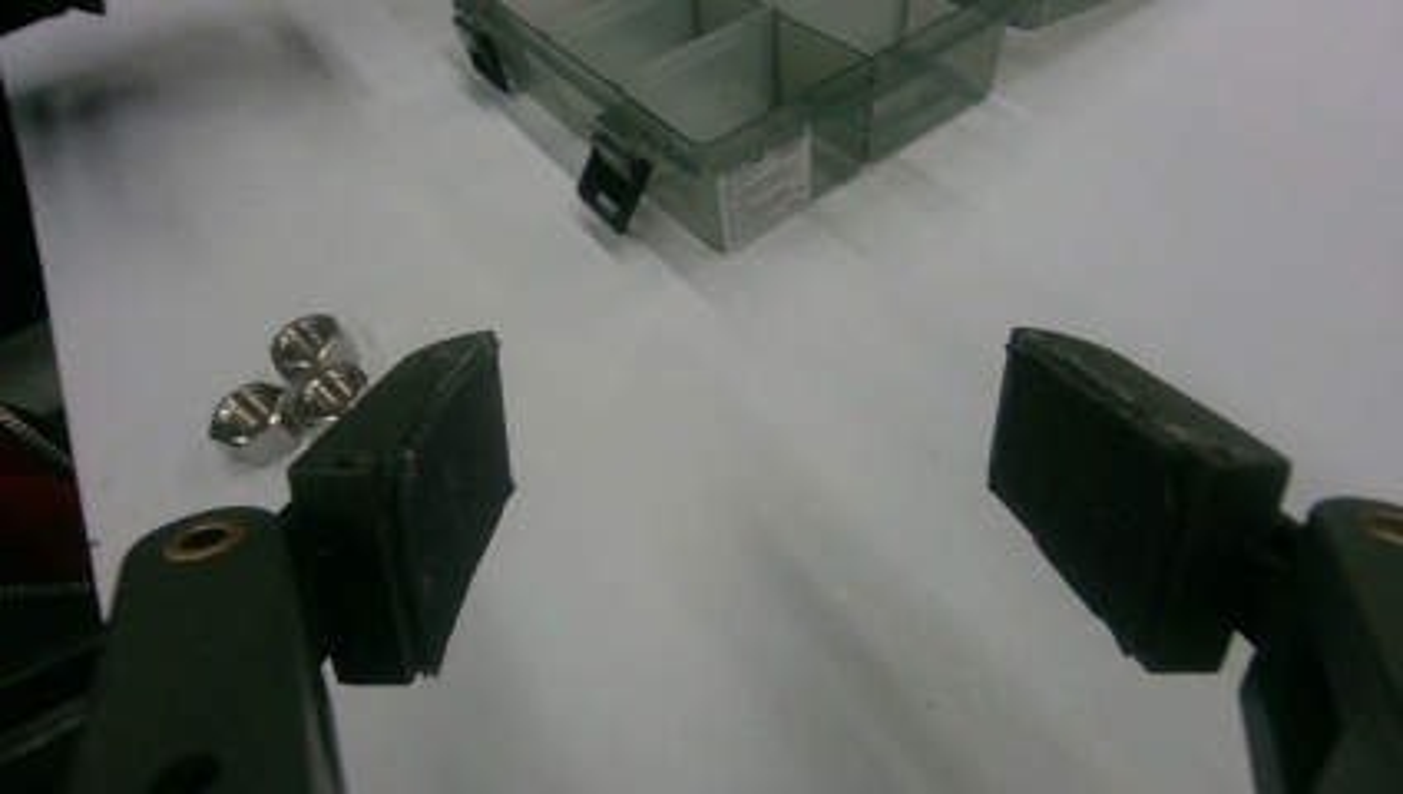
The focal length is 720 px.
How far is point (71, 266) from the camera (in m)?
0.275
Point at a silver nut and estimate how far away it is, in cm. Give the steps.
Pixel: (256, 425)
Endpoints: (236, 390), (272, 461)
Apparent size = √((272 − 236)² + (461 − 390)²) = 80 px
Actual size ≈ 2.3 cm
Depth = focal length × actual size ÷ apparent size = 720 × 2.3 ÷ 80 = 20.7 cm
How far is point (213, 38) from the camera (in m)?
0.380
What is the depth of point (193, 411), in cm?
21.9
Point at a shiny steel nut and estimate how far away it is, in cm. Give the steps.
Pixel: (332, 388)
Endpoints: (303, 419), (355, 367)
Apparent size = √((355 − 303)² + (419 − 367)²) = 74 px
Actual size ≈ 2.0 cm
Depth = focal length × actual size ÷ apparent size = 720 × 2.0 ÷ 74 = 19.5 cm
